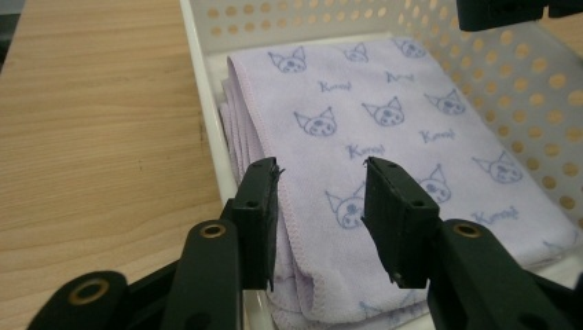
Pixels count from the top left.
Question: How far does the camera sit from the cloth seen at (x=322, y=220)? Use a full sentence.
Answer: In camera coordinates, the cloth seen at (x=322, y=220) has a depth of 6.2 inches.

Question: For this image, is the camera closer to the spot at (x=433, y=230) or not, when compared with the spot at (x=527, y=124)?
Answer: Yes

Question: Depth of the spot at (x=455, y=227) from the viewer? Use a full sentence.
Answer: The spot at (x=455, y=227) lies at roughly 2.8 inches from the camera.

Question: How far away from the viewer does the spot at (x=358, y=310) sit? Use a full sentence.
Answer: The spot at (x=358, y=310) lies at roughly 5.4 inches from the camera.

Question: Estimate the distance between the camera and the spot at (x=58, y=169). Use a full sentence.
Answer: The spot at (x=58, y=169) lies at roughly 7.9 inches from the camera.

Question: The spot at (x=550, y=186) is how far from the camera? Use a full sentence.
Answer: The photo places the spot at (x=550, y=186) at a depth of 7.6 inches.

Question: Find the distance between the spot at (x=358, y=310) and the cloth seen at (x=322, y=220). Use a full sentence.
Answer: The actual distance between the spot at (x=358, y=310) and the cloth seen at (x=322, y=220) is close to 1.8 inches.

